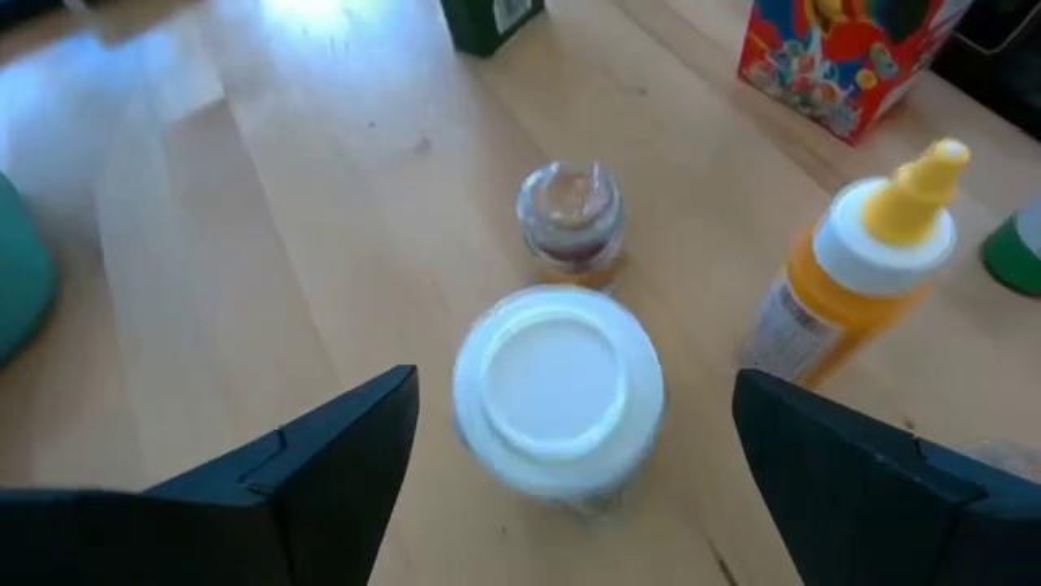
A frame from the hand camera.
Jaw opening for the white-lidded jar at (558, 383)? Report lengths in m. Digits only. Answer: 0.045
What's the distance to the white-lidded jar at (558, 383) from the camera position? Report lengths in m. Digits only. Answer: 0.109
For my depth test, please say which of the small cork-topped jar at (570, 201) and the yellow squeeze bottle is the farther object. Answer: small cork-topped jar
